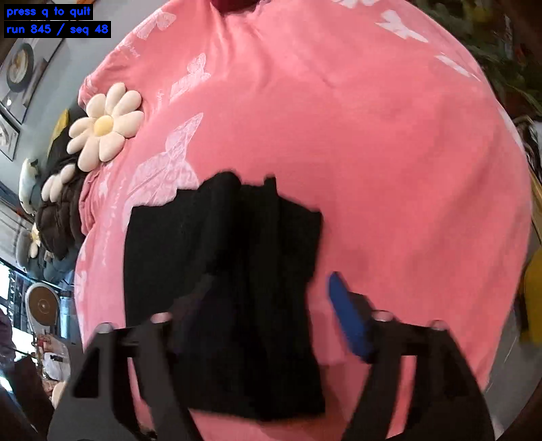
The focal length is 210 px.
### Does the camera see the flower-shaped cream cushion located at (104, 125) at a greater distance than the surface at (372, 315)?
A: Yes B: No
A: Yes

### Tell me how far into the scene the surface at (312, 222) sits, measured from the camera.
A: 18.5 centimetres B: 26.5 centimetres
A: 18.5 centimetres

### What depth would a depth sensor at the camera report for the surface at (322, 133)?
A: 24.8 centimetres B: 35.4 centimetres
A: 24.8 centimetres

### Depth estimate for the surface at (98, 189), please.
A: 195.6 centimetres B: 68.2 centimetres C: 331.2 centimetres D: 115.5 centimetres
B: 68.2 centimetres

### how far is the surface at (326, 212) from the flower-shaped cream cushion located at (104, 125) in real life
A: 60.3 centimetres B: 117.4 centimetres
B: 117.4 centimetres

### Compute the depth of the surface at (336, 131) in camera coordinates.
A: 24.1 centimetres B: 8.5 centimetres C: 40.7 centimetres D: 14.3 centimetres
A: 24.1 centimetres

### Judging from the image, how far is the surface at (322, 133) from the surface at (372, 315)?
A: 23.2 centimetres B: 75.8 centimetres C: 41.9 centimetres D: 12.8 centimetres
A: 23.2 centimetres

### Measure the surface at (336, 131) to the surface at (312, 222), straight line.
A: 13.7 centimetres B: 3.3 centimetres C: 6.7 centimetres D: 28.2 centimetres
A: 13.7 centimetres

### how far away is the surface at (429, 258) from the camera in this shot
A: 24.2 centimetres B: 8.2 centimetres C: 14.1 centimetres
C: 14.1 centimetres

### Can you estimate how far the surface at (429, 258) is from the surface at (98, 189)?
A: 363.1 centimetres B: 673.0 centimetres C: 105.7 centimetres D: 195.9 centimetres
C: 105.7 centimetres

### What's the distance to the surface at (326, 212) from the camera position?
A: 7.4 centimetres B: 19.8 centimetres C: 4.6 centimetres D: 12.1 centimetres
B: 19.8 centimetres

